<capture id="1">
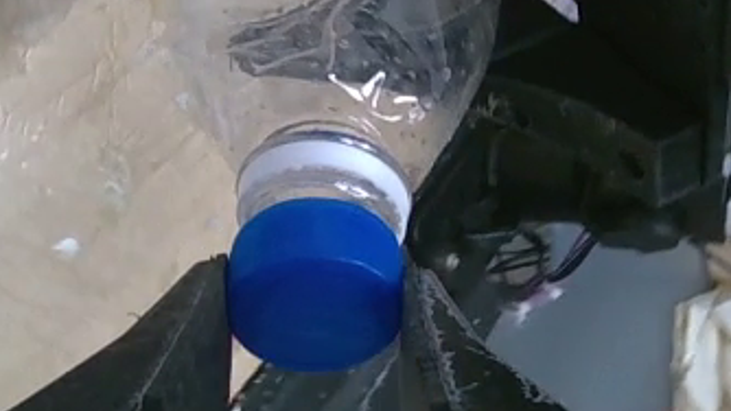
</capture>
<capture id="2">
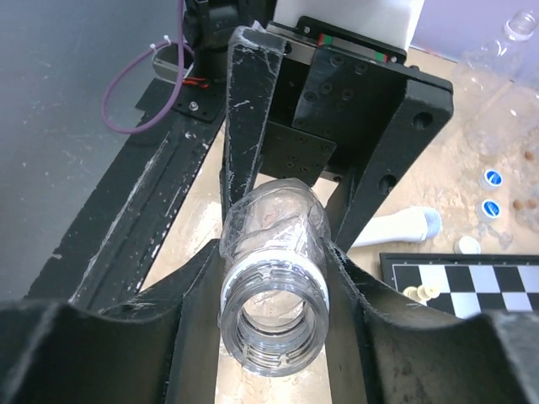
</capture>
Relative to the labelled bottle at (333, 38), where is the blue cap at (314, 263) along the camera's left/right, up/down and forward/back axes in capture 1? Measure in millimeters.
left by 2 mm, then down by 38 mm, then back by 39 mm

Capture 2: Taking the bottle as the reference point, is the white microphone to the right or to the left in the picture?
right

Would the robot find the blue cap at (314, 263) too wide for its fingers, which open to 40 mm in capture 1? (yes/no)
no

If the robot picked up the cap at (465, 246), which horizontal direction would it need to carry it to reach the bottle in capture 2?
left

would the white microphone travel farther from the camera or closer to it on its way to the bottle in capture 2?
closer

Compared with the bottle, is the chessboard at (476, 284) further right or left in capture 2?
right

